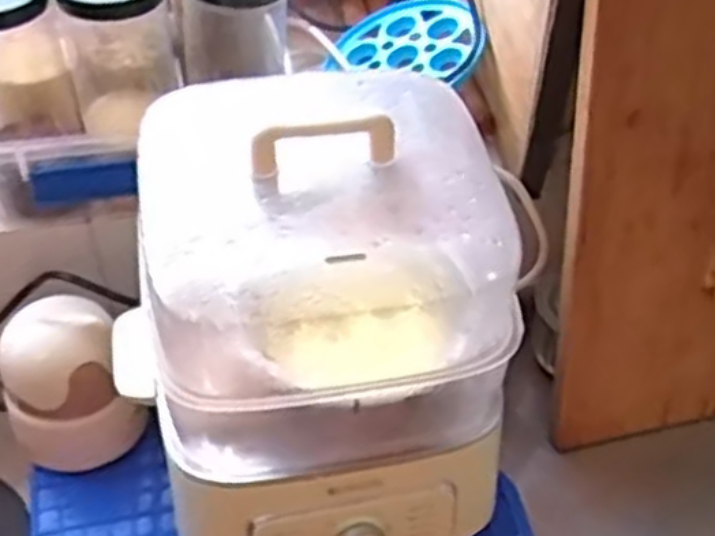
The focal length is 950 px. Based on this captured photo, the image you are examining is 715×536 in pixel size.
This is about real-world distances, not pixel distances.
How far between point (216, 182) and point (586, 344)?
35.6cm

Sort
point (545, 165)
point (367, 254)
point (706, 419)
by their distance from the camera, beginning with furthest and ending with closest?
point (706, 419), point (545, 165), point (367, 254)

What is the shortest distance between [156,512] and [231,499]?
131mm

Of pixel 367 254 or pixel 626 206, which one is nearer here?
pixel 367 254

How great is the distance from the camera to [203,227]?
0.513 metres

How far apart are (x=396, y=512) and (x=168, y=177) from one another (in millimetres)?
258

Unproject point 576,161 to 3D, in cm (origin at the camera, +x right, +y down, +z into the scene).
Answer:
(16.0, -7.8, 68.3)

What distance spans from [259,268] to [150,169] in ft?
0.347

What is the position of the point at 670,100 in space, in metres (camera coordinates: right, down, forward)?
(0.221, -0.119, 0.657)

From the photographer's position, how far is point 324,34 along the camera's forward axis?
87.1 cm

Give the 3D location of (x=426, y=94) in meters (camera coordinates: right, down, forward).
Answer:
(0.044, -0.111, 0.607)

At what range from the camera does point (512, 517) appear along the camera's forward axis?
26.98 inches

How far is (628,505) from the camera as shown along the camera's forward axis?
78.5cm

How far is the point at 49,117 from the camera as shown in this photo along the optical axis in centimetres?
69.7

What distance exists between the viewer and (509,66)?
741 mm

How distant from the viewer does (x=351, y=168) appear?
55.6 centimetres

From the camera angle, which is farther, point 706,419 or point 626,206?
point 706,419

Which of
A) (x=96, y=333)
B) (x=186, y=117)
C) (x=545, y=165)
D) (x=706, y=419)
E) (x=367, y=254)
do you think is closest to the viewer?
(x=367, y=254)

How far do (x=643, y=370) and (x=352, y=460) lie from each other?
1.019ft

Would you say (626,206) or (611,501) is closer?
(626,206)

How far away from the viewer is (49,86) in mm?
688

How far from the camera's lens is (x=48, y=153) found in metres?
0.695
